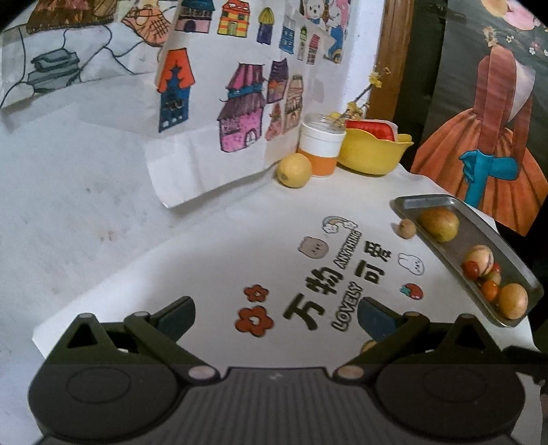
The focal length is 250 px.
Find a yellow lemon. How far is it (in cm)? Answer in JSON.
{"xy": [295, 167], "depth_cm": 38.1}
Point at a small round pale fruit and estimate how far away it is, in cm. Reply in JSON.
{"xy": [480, 254], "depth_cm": 26.7}
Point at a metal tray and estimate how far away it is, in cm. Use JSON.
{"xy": [474, 230], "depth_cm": 37.7}
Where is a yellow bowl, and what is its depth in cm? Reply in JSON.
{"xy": [364, 153], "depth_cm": 46.5}
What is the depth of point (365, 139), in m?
0.437
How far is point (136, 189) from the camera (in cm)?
20.5
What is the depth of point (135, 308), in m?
0.184
